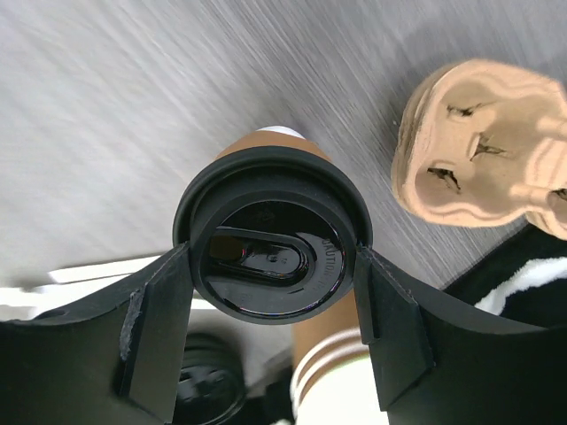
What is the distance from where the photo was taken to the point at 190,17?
22.3 cm

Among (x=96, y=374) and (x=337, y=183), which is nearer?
(x=96, y=374)

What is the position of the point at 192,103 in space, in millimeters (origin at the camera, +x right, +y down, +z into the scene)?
(-65, -77, 243)

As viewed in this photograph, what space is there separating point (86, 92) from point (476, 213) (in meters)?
0.278

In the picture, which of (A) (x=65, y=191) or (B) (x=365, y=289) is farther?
(A) (x=65, y=191)

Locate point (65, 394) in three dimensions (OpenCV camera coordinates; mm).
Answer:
(-38, 31, 59)

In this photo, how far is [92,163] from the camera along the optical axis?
0.250 meters

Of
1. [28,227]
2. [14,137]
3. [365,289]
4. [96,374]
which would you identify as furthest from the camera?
[28,227]

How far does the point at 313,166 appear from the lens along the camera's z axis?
0.138 meters

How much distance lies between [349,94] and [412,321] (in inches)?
8.22

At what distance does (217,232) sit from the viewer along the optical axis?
13.4 cm

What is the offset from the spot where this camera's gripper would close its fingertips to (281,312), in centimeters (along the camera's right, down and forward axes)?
(0.1, 2.6, 0.2)

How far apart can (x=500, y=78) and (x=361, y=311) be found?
0.170 metres

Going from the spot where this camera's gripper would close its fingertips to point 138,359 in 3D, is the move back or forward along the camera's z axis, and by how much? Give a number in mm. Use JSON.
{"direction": "back", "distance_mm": 69}

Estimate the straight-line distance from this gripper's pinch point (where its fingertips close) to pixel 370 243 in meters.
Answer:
0.040

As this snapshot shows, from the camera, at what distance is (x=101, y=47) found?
223 millimetres

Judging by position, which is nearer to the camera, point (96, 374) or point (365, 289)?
point (96, 374)

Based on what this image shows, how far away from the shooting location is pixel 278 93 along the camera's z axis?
0.815 feet

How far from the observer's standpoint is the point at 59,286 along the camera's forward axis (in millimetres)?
279

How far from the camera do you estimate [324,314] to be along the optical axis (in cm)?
25.3

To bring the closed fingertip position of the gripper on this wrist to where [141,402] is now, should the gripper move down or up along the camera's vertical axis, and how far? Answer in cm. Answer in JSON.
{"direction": "down", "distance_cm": 2.8}

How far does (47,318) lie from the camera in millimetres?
65

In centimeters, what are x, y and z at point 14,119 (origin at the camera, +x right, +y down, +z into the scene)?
(-18.3, -6.3, 23.2)

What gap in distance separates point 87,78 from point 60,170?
0.227ft

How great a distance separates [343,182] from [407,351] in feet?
0.247

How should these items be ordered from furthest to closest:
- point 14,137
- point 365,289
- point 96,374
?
point 14,137, point 365,289, point 96,374

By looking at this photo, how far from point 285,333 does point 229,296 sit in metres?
0.203
